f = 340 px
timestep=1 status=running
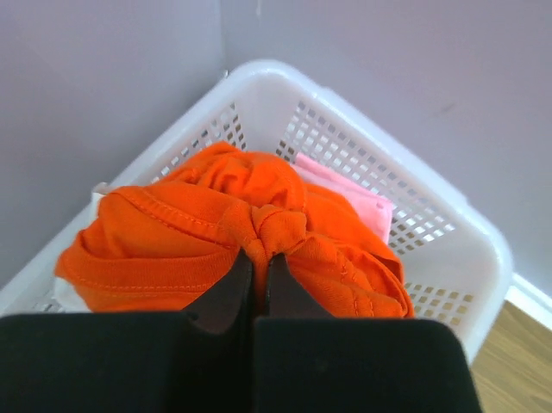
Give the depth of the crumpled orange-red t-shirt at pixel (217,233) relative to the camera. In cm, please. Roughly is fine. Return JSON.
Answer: {"result_cm": 15}
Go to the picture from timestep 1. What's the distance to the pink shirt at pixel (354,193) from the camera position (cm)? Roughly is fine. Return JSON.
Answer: {"result_cm": 28}
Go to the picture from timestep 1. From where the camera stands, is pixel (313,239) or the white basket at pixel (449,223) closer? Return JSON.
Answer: {"result": "pixel (313,239)"}
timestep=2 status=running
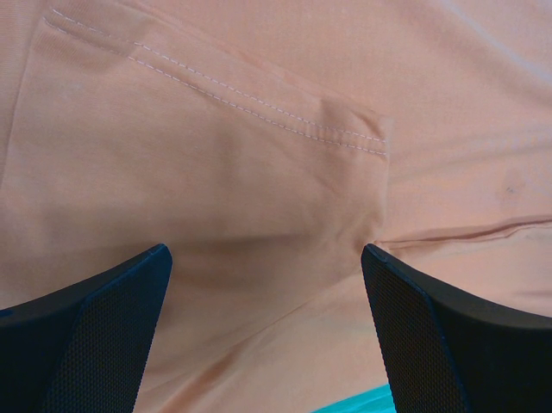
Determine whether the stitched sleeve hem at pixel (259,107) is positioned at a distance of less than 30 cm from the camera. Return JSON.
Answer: {"result": true}
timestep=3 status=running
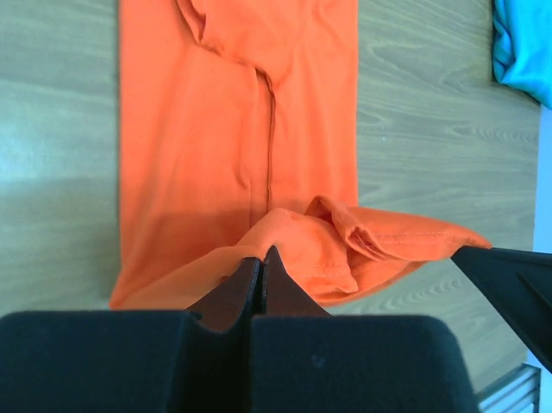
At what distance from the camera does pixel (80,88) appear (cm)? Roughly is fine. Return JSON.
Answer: {"result_cm": 21}
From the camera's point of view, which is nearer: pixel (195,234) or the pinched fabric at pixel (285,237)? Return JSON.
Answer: {"result": "pinched fabric at pixel (285,237)"}
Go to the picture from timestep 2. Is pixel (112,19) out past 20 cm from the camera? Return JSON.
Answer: {"result": false}
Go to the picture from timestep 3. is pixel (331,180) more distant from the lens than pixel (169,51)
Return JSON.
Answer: {"result": true}
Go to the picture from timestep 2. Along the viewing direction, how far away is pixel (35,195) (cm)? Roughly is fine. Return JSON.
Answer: {"result_cm": 14}
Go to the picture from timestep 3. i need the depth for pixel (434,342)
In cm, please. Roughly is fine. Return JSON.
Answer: {"result_cm": 3}
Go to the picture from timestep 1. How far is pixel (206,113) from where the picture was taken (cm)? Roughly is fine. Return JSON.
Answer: {"result_cm": 25}
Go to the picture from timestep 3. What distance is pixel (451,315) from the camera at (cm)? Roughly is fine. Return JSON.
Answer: {"result_cm": 47}
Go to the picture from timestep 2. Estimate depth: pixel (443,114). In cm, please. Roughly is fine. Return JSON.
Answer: {"result_cm": 19}
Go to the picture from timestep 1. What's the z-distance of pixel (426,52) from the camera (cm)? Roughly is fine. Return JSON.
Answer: {"result_cm": 22}
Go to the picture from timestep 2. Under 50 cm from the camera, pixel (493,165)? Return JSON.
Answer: {"result": true}
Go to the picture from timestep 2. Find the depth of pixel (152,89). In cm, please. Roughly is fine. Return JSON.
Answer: {"result_cm": 14}
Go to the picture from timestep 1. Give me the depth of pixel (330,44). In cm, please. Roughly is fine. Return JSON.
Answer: {"result_cm": 26}
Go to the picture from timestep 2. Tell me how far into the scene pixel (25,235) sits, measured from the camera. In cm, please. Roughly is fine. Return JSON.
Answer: {"result_cm": 14}
